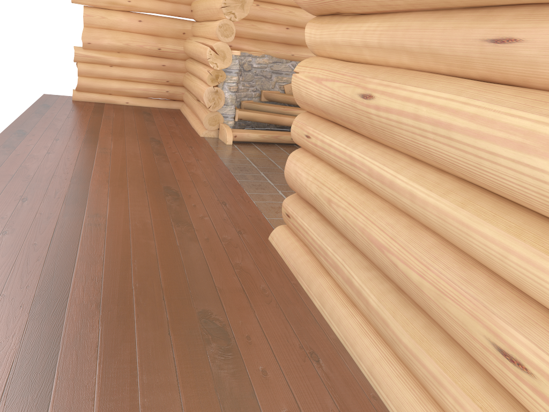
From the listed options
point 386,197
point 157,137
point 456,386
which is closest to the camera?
point 456,386

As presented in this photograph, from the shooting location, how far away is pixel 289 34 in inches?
369

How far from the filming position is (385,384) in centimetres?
248

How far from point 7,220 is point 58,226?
0.43 metres

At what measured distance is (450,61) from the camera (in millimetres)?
2324

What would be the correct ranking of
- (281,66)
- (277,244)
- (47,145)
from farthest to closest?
(281,66) → (47,145) → (277,244)

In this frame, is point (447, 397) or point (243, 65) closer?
point (447, 397)

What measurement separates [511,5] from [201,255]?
2.73 meters

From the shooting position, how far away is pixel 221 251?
3955 mm

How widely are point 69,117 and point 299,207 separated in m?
6.21

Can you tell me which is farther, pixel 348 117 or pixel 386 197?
pixel 348 117

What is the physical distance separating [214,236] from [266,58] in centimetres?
615

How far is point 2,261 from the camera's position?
3356 mm

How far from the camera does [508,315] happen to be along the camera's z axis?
181 cm

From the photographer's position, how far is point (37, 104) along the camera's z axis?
943 centimetres

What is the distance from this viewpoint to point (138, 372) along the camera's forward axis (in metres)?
2.45

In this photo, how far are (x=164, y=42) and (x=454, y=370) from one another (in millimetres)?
9961

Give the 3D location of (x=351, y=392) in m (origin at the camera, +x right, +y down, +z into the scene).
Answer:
(0.41, 0.98, 2.50)

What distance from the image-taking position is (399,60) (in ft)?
9.06

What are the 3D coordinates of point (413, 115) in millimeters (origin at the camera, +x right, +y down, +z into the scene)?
(683, -448, 2344)

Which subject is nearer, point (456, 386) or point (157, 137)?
point (456, 386)

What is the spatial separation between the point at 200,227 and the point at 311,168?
132cm

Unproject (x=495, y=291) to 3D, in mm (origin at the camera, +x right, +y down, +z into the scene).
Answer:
(892, 346, 1923)
